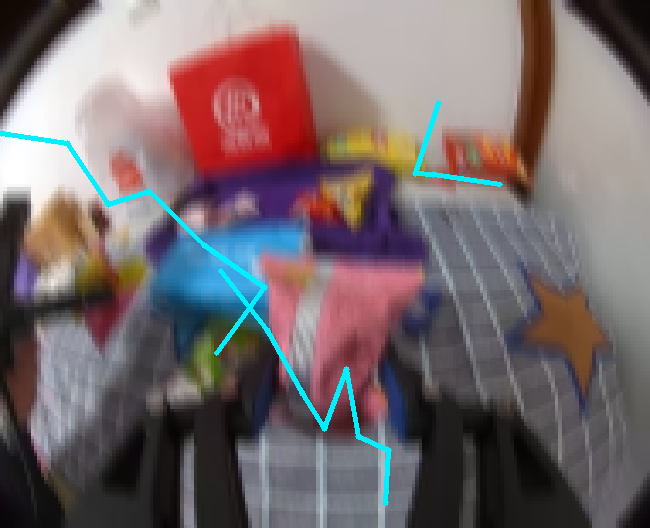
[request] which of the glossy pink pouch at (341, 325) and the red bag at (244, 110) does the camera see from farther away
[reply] The red bag.
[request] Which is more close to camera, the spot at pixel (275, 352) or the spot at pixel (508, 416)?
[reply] The spot at pixel (508, 416).
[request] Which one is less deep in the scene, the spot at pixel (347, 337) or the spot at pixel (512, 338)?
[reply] The spot at pixel (347, 337).
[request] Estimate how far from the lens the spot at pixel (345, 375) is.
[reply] 3.6 inches.
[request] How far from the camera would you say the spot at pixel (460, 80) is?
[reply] 13.1 inches.
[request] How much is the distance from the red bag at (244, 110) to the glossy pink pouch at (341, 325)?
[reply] 15.9 inches.
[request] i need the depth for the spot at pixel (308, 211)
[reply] 12.4 inches.
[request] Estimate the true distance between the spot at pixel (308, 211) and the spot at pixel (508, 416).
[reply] 11.8 inches.
